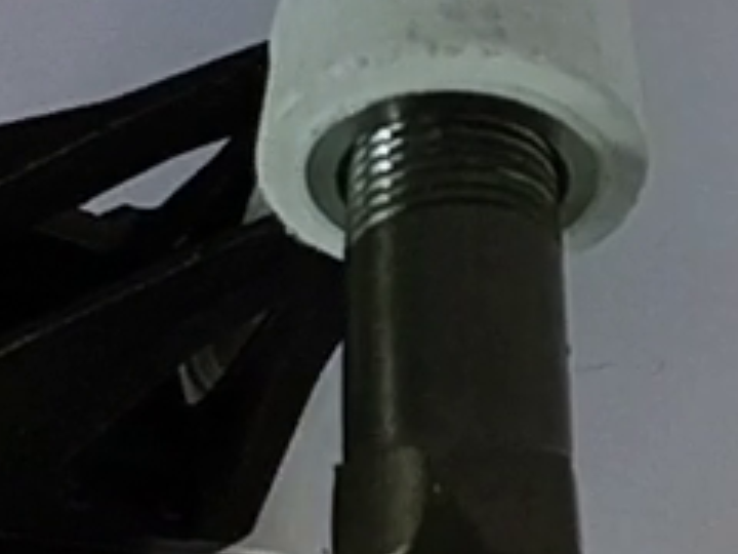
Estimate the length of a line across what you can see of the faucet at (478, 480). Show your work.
True span ~ 1.8 cm
Edge pixels: (336, 480), (573, 480)
Span in the image = 573 - 336 = 237 px
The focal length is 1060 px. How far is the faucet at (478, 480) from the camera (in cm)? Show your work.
Distance from the camera = focal length * true span / span in the image = 1060 * 1.8 / 237 = 8.1 cm
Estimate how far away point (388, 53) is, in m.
0.089
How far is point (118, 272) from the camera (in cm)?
18.2
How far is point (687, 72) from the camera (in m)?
0.712
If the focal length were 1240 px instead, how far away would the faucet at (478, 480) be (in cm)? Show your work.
Distance from the camera = focal length * true span / span in the image = 1240 * 1.8 / 237 = 9.4 cm
